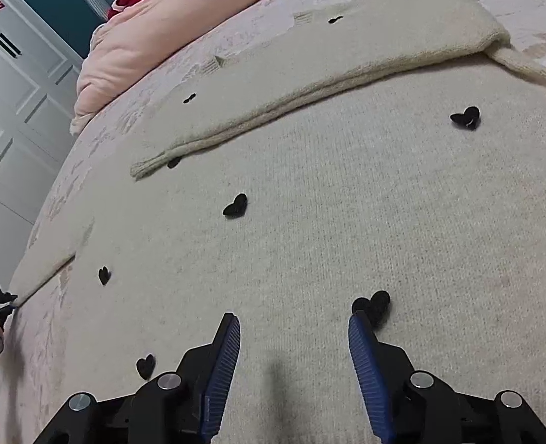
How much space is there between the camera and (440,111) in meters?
0.17

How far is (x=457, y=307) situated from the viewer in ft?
0.35

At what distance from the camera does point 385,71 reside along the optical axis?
21.1 centimetres

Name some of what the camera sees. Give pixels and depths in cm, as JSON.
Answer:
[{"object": "cream knit sweater", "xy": [442, 234], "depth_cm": 12.8}]

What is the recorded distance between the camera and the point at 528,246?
0.10 metres

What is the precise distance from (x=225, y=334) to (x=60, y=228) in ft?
1.67

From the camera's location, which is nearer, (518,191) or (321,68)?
(518,191)

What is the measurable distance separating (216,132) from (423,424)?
0.28 metres

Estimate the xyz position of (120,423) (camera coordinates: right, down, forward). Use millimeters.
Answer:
(-42, 52, 63)

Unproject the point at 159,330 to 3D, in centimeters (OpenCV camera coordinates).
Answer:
(-7.8, 7.2, 19.2)

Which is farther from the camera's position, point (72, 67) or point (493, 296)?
point (72, 67)

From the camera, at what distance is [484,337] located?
0.10m

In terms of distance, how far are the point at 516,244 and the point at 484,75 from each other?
0.437 ft

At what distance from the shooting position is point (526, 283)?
0.311 feet

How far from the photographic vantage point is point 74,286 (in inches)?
11.79

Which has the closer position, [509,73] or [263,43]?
[509,73]

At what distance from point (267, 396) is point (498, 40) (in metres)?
0.29

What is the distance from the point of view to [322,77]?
0.787 feet
